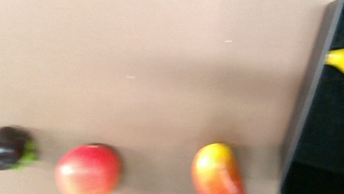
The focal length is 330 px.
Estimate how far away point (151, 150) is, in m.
0.490
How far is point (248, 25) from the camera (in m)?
0.427
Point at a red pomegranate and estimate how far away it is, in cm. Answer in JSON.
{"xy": [88, 172], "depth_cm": 44.0}
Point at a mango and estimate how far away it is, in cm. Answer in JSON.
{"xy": [218, 182], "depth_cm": 43.7}
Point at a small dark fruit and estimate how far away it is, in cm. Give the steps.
Pixel: (8, 146)
Edges: (3, 126), (9, 168)
Size in the image = sqrt((9 - 3)^2 + (168 - 126)^2) = 42 px
True size: about 6.1 cm
Depth = focal length * true size / size in the image = 330 * 6.1 / 42 = 47.9 cm
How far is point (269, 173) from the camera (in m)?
0.483
